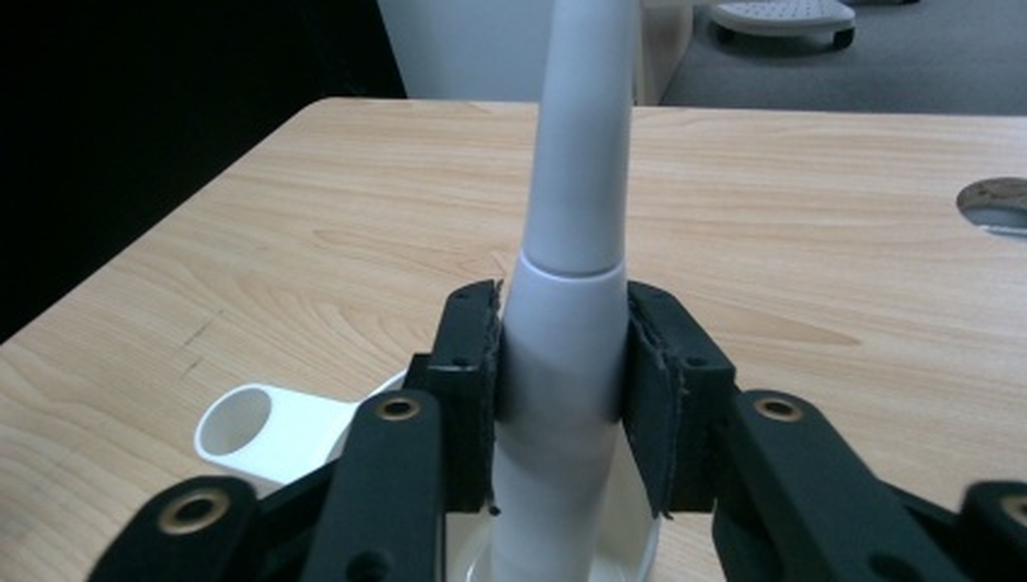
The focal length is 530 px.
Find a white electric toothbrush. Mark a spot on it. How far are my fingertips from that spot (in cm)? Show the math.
Where the fingertips would meet: at (554, 321), depth ≈ 11.2 cm
White electric toothbrush: at (565, 314), depth ≈ 8.2 cm
Forward = object depth − fingertip depth = 8.2 − 11.2 = -3.0 cm
Right of the fingertips ≈ -0.1 cm
Down from the fingertips ≈ -0.3 cm
Total distance = √(forward² + right² + down²) = √((-3.0)² + (-0.1)² + (-0.3)²) = 3.0 cm
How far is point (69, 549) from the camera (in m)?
0.231
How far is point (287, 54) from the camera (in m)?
1.376
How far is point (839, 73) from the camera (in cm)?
141.3
